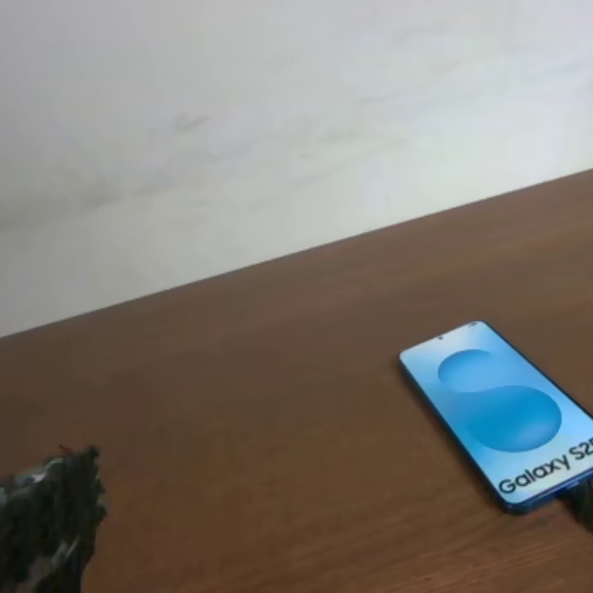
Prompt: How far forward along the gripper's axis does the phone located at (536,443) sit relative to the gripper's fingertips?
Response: About 16.6 cm, forward only.

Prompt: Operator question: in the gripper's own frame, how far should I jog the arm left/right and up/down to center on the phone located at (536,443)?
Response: It's 10.4 cm to the right and 13.7 cm down in the gripper's frame.

